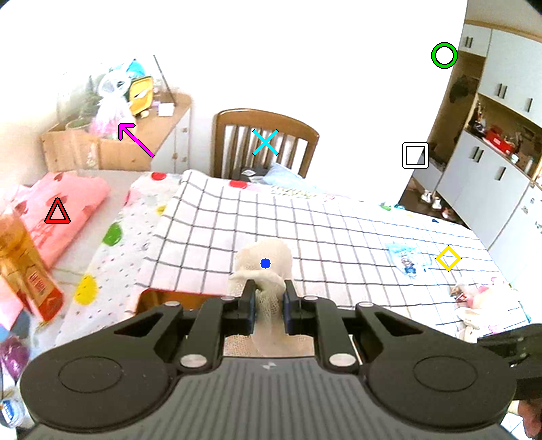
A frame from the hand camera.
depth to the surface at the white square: 126.7 centimeters
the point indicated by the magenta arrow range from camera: 56.9 centimeters
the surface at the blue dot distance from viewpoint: 14.3 centimeters
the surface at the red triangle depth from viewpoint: 36.4 centimeters
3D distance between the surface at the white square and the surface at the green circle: 64.3 centimeters
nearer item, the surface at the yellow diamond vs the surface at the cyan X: The surface at the yellow diamond
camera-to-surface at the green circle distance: 86.4 centimeters
